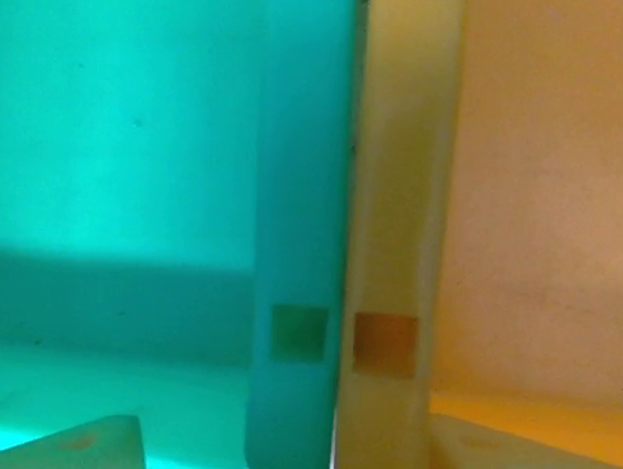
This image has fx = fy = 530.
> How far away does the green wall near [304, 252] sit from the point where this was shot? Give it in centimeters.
6.1cm
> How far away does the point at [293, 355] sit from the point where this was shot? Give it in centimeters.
6.2cm
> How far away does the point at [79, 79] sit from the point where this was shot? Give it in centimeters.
14.3cm
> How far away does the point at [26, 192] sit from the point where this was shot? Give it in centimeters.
14.6cm
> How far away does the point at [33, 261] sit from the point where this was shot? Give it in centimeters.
14.7cm
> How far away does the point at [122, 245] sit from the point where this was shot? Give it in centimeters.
14.3cm
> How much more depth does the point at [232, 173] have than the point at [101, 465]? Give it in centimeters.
6.8cm
